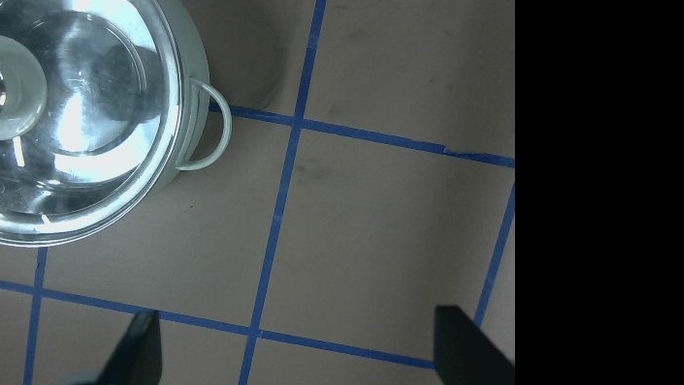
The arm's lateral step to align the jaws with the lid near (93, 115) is 150 mm to the left.
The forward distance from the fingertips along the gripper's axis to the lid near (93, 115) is 218 mm.
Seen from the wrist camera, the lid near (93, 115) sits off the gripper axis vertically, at 70 mm up.
